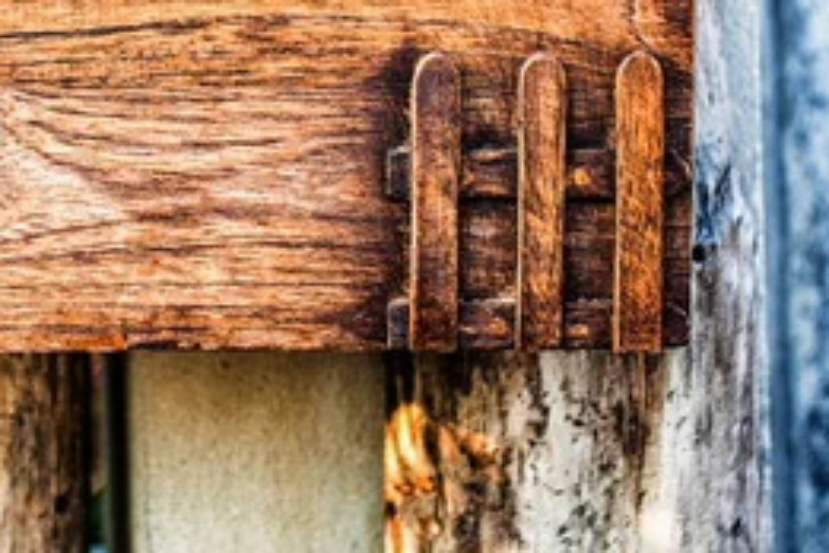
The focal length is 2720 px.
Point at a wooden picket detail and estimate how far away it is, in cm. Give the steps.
Pixel: (640, 201)
Opposite edges: (636, 348), (640, 52)
Size in the image = sqrt((640 - 636)^2 + (348 - 52)^2) = 296 px
Physical size ≈ 8.0 cm
Depth = focal length * physical size / size in the image = 2720 * 8.0 / 296 = 73.5 cm
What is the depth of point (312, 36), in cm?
74.6
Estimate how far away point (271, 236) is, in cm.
75.2
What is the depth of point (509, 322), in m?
0.750
